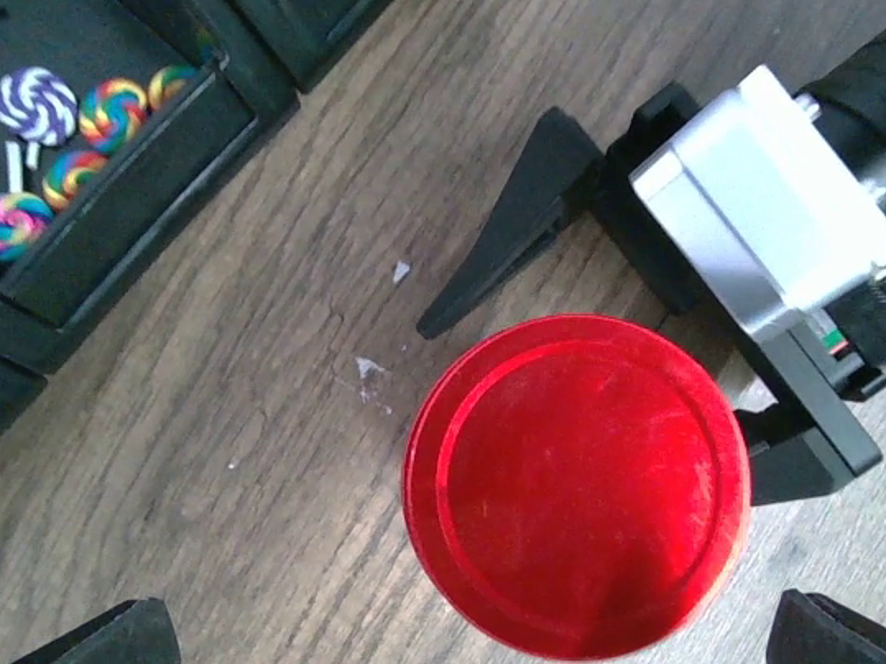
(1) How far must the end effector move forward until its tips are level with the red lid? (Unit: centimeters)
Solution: 3.1cm or so.
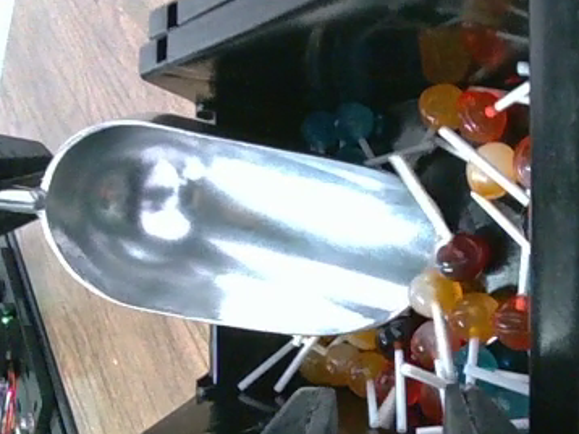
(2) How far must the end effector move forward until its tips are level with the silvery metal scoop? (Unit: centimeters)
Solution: 9.8cm or so.
